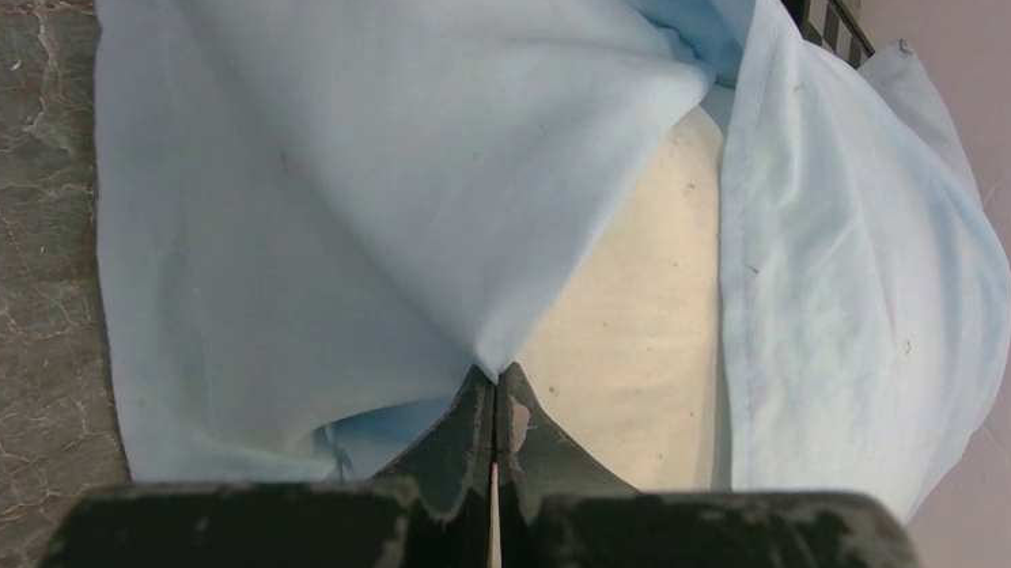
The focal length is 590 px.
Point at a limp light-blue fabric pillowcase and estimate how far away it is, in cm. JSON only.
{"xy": [326, 178], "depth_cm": 16.6}
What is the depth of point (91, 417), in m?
0.213
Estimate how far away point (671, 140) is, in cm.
20.3
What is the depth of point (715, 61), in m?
0.217
